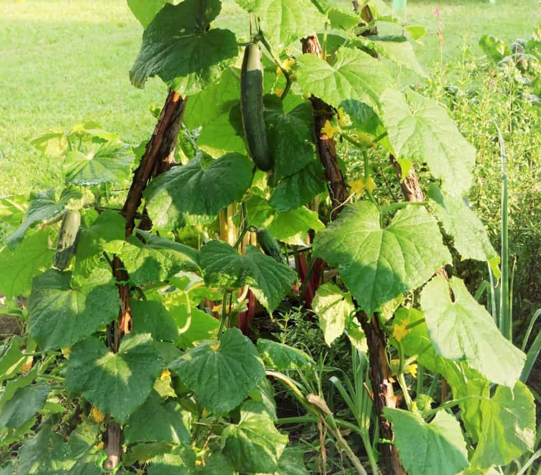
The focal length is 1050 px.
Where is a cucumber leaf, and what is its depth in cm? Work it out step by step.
Location: (382, 252)
Opposite edges: (314, 252), (448, 252)
Size in the image = 448 - 314 = 134 px
Actual size ≈ 21.3 cm
Distance from the camera = focal length · actual size / size in the image = 1050 · 21.3 / 134 = 166.9 cm
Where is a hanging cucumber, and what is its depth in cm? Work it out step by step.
Location: (254, 107)
Opposite edges: (249, 44), (261, 170)
Size in the image = √((261 - 249)² + (170 - 44)²) = 127 px
Actual size ≈ 20.7 cm
Distance from the camera = focal length · actual size / size in the image = 1050 · 20.7 / 127 = 171.1 cm
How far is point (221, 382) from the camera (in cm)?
171.8
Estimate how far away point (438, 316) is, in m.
1.718
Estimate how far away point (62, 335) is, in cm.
173.5
